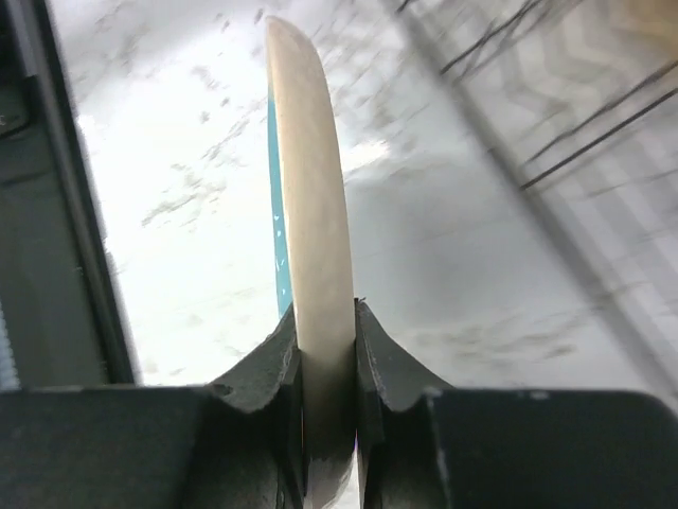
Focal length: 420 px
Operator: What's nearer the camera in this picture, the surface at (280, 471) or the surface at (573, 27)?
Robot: When the surface at (280, 471) and the surface at (573, 27) are compared by distance to the camera, the closer is the surface at (280, 471).
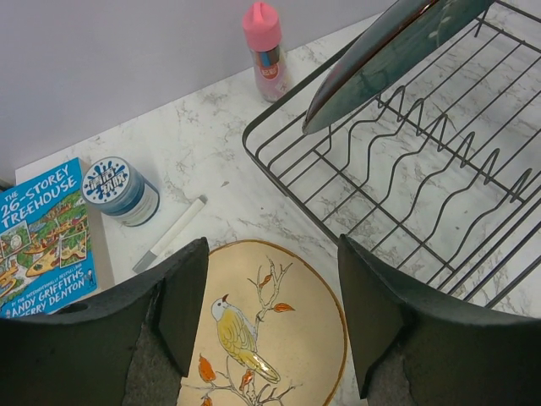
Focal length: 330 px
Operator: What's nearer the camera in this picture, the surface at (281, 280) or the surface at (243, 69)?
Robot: When the surface at (281, 280) and the surface at (243, 69) are compared by distance to the camera, the closer is the surface at (281, 280).
